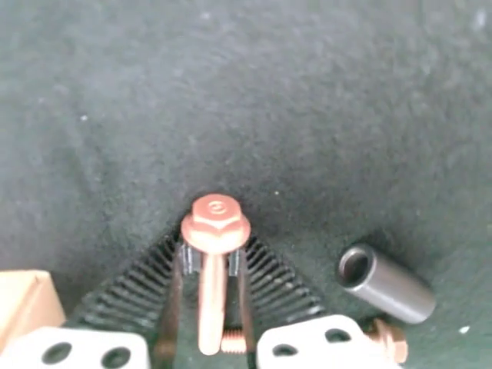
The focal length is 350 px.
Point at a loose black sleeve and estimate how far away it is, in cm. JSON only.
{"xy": [383, 284], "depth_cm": 13.8}
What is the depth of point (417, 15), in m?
0.109
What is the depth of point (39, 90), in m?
0.119
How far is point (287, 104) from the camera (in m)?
0.122
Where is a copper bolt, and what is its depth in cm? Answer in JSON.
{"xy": [214, 224], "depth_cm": 11.4}
